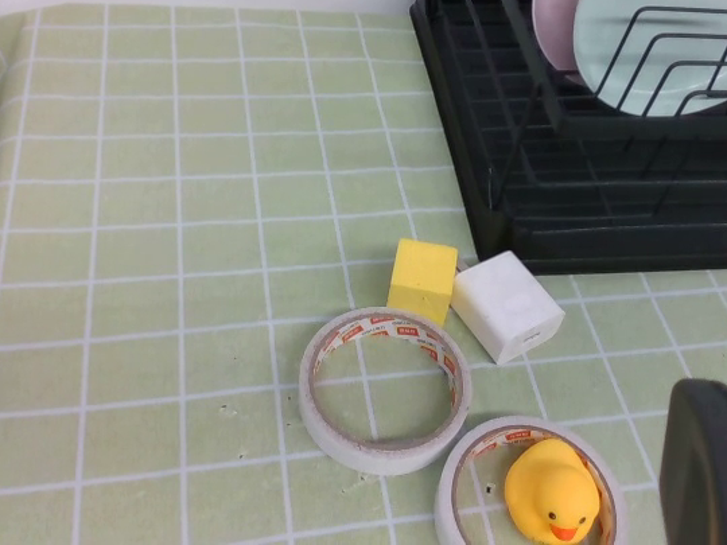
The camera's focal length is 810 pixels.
**Question:** What's the minimum gripper opening that fits around the tape roll at (400, 456), in cm? Format: JSON
**Answer:** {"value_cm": 9.2}

**Question:** Would a ruler show the white block at (502, 303) as wider than 3 centimetres? Format: JSON
**Answer:** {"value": true}

**Question:** What width must the gripper clear to close on the yellow block at (424, 268), in cm? Format: JSON
**Answer:** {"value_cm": 3.6}

**Question:** Tell me the distance between the camera and the yellow block at (424, 268). Use cm. Format: JSON
**Answer:** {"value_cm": 47.3}

